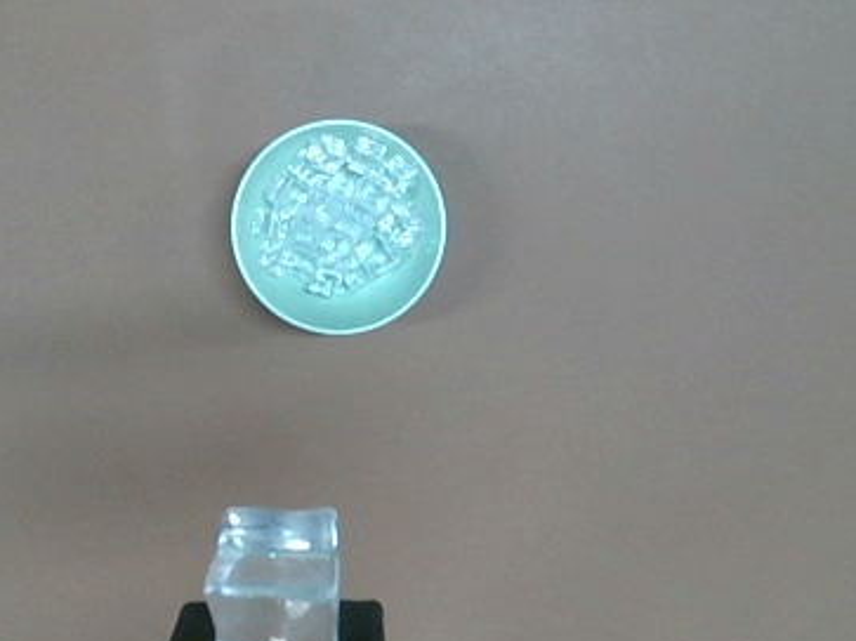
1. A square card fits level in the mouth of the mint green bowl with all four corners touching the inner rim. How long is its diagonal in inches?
5
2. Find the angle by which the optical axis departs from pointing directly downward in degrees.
12
